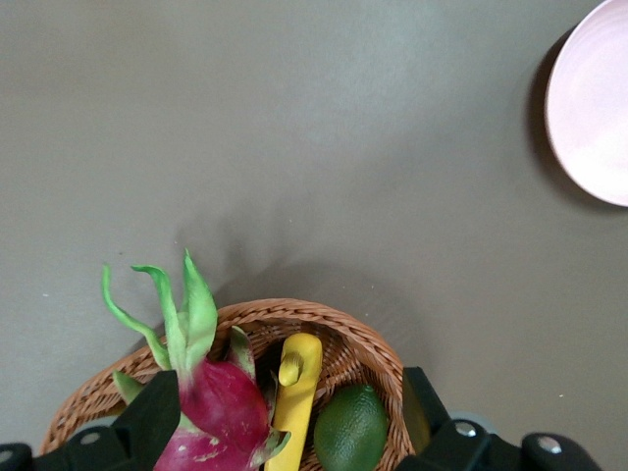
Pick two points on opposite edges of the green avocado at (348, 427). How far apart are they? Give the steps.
True size ≈ 6.6 cm
Opposite edges: (314, 427), (388, 427)
Size in pixels = 388 - 314 = 74 px
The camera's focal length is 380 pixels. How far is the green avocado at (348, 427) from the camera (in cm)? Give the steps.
Distance = focal length * true size / size in pixels = 380 * 6.6 / 74 = 33.9 cm
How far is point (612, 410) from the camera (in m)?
0.417
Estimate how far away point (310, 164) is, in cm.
36.1
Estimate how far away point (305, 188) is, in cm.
36.4
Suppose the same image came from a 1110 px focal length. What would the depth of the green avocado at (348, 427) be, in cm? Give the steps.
Distance = focal length * true size / size in pixels = 1110 * 6.6 / 74 = 99.0 cm
